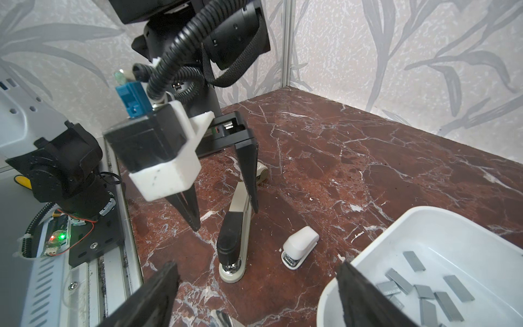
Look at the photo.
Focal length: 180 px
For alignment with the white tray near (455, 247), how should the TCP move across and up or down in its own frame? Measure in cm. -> right by 26.6 cm / down by 11.1 cm
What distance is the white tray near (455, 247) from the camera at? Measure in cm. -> about 24.2 cm
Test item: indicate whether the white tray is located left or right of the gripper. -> right
